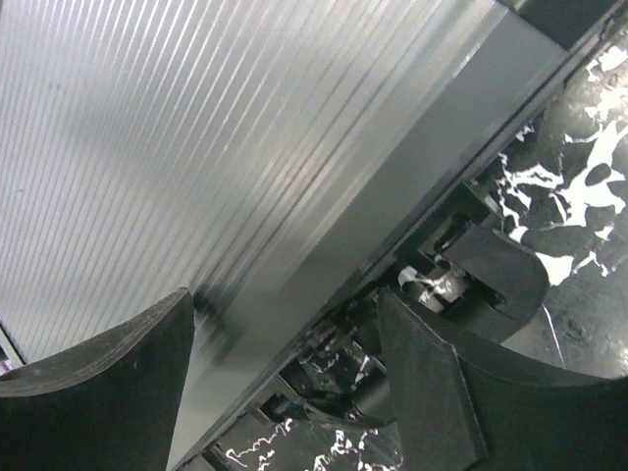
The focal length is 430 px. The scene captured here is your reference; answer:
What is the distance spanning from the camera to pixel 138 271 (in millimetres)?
163

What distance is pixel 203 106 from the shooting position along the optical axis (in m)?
0.131

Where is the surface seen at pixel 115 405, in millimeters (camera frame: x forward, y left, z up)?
(77, 37, -32)

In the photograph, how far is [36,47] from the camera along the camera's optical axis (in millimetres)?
169

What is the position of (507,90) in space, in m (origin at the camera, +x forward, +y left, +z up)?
(0.092, -0.041, 0.031)

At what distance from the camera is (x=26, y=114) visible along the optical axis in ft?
0.599

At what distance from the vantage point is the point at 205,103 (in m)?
0.130

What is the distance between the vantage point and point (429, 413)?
3.72 inches

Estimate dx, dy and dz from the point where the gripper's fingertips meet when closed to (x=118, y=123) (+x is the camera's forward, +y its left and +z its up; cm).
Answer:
(0.3, 6.2, 6.2)

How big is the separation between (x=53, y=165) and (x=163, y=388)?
0.417 ft

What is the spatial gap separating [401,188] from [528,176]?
3.93 inches

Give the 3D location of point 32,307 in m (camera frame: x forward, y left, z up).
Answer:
(0.213, 0.147, -0.038)

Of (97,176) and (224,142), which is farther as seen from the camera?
(97,176)

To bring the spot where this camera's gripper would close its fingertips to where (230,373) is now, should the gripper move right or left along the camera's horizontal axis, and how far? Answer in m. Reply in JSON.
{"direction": "left", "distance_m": 0.020}

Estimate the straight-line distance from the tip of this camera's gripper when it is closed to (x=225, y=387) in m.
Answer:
0.041

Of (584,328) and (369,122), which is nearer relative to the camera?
(369,122)

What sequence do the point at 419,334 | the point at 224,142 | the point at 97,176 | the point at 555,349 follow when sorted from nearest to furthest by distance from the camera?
1. the point at 419,334
2. the point at 224,142
3. the point at 97,176
4. the point at 555,349

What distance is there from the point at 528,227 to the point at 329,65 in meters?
0.121

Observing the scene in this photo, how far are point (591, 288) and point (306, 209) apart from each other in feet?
0.429

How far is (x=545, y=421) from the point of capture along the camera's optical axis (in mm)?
53

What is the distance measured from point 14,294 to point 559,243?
26.9 cm

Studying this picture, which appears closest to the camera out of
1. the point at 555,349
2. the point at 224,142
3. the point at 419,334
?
the point at 419,334

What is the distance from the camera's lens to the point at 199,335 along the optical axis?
0.149m

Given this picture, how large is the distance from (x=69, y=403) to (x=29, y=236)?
0.178m

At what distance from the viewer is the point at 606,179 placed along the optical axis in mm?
166

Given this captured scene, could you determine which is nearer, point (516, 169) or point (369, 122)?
point (369, 122)

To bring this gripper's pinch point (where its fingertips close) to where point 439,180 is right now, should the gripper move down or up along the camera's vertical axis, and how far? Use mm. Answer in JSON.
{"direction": "up", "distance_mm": 34}
